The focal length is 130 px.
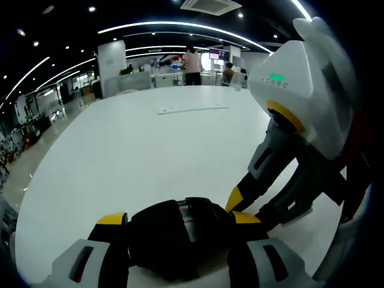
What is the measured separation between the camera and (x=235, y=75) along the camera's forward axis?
2.327 metres

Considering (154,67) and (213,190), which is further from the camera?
(154,67)

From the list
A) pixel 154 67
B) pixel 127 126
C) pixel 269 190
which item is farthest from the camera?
pixel 154 67

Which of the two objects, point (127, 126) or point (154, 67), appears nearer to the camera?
point (127, 126)

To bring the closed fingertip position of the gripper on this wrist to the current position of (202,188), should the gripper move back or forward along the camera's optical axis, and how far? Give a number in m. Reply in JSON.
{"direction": "forward", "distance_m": 0.071}

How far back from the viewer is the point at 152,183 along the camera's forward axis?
0.193 m

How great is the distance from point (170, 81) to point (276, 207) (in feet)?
10.266

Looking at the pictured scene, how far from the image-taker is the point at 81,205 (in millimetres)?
144

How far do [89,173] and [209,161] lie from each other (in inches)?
9.40

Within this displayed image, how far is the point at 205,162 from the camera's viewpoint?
23.1 cm

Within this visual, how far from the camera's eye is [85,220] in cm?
12.6

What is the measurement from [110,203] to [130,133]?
0.210 m

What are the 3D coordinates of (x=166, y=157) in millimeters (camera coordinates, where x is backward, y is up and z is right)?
(-243, -11, -33)

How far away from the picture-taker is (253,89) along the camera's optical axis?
0.064m

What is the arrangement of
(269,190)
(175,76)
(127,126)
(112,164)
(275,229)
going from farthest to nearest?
(175,76) > (127,126) > (112,164) > (269,190) > (275,229)

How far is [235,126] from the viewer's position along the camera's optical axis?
1.165ft

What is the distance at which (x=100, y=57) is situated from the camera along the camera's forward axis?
3221 millimetres

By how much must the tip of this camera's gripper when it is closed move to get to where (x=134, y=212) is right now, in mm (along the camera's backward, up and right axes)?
(-35, -24, -72)

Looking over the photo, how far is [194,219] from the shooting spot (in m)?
0.070

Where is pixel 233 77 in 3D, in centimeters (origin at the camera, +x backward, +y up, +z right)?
(-234.5, 168.0, 112.0)

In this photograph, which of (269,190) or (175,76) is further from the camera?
(175,76)

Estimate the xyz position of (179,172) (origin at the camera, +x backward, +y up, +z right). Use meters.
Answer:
(-0.213, -0.034, -0.007)

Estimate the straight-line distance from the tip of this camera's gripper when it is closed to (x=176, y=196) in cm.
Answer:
6.2

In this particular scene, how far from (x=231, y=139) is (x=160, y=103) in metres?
0.368

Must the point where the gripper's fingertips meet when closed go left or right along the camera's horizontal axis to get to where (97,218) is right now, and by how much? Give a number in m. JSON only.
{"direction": "left", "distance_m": 0.128}

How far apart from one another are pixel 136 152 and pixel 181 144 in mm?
98

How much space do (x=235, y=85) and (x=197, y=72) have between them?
2.860 ft
